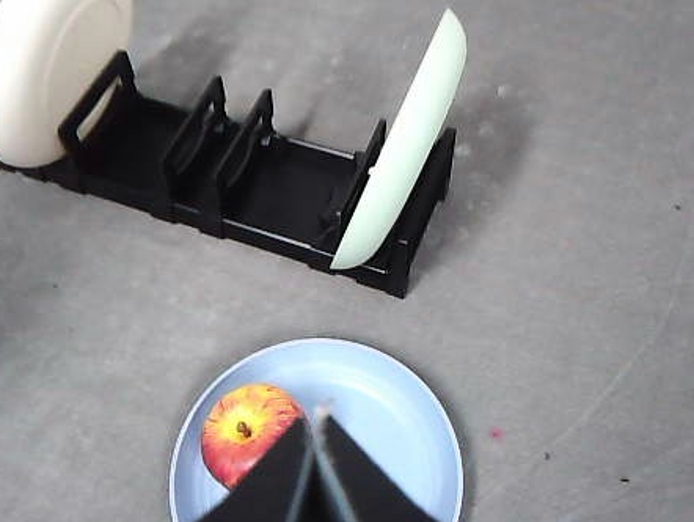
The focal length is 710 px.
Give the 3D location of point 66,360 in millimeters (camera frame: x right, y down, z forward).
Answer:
(-222, 79, 549)

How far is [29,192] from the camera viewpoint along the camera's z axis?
2.103 feet

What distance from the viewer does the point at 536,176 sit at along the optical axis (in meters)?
0.634

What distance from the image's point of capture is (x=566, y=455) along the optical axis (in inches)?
19.78

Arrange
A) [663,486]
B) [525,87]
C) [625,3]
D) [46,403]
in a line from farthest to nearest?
1. [625,3]
2. [525,87]
3. [46,403]
4. [663,486]

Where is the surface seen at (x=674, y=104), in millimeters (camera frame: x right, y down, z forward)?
(298, -142, 672)

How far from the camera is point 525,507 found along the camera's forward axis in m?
0.484

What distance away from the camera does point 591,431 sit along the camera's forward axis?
1.677 feet

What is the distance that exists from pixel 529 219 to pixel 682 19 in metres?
0.295

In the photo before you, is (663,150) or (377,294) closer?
(377,294)

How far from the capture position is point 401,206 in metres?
0.463

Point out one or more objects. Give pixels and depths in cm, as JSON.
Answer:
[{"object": "plate", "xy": [391, 426], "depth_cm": 51.4}, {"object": "apple", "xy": [247, 431], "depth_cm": 45.8}]

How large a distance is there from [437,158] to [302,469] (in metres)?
0.464

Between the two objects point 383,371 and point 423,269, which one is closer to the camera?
point 383,371

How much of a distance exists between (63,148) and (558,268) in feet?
1.386

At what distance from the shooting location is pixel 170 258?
1.967ft

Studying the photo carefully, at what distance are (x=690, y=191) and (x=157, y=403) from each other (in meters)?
0.474

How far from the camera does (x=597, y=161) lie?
2.100 ft
